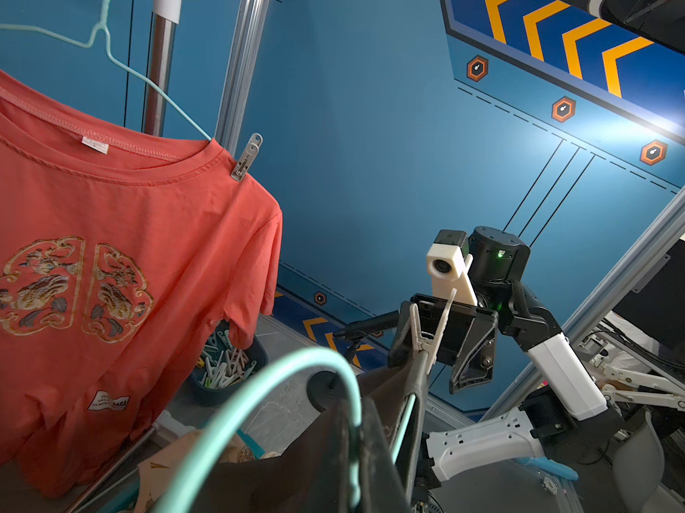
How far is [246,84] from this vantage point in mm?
741

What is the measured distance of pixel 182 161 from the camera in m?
0.32

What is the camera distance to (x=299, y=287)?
2.996ft

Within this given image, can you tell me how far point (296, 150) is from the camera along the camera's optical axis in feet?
2.53

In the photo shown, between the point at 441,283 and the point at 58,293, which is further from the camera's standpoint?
the point at 58,293

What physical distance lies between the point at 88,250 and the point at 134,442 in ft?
1.14

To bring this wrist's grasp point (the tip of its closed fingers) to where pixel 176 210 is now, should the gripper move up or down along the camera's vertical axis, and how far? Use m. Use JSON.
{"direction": "up", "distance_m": 0.099}

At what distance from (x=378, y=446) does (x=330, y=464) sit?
0.49 inches

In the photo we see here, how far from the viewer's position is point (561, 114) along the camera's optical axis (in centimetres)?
57.5

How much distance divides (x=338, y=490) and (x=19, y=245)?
0.41m

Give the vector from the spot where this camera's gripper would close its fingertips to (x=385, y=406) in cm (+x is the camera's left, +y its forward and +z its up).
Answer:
(-2.5, 9.9, -4.6)

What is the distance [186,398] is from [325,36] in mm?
809

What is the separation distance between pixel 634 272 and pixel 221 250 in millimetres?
840

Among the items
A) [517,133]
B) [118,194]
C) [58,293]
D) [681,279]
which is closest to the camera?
[118,194]

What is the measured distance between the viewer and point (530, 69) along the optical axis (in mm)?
567

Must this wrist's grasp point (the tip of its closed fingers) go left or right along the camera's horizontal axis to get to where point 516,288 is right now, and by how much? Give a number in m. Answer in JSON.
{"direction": "right", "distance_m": 0.225}

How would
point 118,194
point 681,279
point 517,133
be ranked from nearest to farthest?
point 118,194 < point 517,133 < point 681,279

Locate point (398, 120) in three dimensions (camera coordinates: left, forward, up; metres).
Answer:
(-0.135, 0.672, 0.302)

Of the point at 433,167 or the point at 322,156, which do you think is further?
the point at 322,156

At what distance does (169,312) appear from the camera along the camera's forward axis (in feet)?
1.32

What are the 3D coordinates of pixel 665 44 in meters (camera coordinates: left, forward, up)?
(-0.605, 0.502, 0.371)

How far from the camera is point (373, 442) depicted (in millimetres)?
74

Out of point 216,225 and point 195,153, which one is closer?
point 195,153

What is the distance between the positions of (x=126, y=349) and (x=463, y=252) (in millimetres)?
460

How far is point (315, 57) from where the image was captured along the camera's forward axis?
68.2 centimetres

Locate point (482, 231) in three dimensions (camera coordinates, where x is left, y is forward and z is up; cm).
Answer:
(-18.9, 37.8, 3.1)

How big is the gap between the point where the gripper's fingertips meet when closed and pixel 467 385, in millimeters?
235
